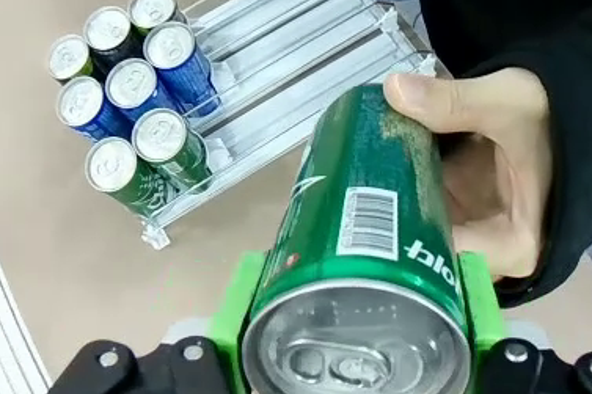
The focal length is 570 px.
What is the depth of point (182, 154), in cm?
50.8
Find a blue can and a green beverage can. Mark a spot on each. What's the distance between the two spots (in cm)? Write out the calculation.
Blue can: pixel (85, 110), depth ≈ 50.3 cm
Green beverage can: pixel (357, 350), depth ≈ 10.6 cm
Gap in the image plane ≈ 26.3 cm
Depth gap = 50.3 - 10.6 = 39.7 cm
Straight-line distance = √(gap in the image plane² + depth gap²) = √(26.3² + 39.7²) = 47.6 cm
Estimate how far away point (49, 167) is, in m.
0.632
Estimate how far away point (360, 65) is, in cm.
66.5
